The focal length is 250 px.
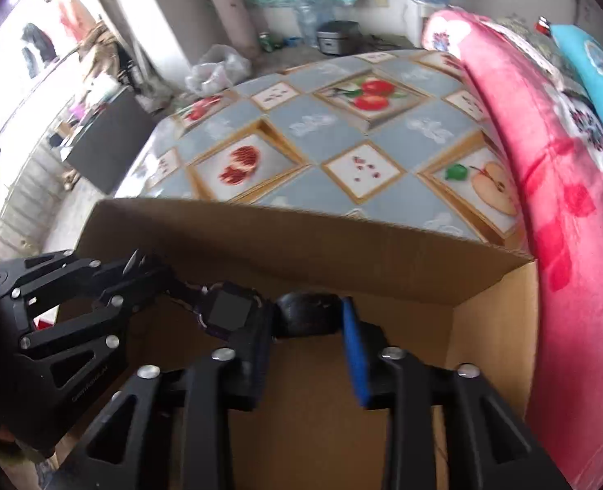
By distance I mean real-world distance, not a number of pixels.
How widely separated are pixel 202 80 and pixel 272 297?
1.601m

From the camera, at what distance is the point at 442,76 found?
0.283 m

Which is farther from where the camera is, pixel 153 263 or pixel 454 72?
pixel 454 72

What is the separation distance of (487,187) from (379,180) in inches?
4.58

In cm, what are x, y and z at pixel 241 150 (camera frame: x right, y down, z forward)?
(-7.7, -12.0, 29.9)

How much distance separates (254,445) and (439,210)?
0.262 metres

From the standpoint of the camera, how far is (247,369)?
0.238 ft

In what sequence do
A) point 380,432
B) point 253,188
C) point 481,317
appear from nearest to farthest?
1. point 481,317
2. point 380,432
3. point 253,188

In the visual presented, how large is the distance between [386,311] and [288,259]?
8.7cm

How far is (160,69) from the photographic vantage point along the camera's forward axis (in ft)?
4.029

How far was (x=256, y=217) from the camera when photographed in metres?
0.124

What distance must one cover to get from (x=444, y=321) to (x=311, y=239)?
128mm

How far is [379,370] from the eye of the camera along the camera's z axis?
72mm

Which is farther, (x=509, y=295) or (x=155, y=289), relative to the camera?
(x=155, y=289)

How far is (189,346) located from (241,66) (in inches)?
64.03

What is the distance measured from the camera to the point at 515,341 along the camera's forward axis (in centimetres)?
7.8

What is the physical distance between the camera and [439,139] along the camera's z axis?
23.5cm

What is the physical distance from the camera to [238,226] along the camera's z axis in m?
0.139

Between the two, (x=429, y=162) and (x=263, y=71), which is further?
(x=263, y=71)

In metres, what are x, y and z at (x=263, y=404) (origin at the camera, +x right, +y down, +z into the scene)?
(-0.032, 0.129, 0.173)

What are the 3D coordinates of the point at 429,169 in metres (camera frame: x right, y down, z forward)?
(0.129, -0.077, 0.223)

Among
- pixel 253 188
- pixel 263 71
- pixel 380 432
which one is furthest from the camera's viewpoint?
pixel 263 71

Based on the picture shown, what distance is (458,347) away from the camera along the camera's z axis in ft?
0.470
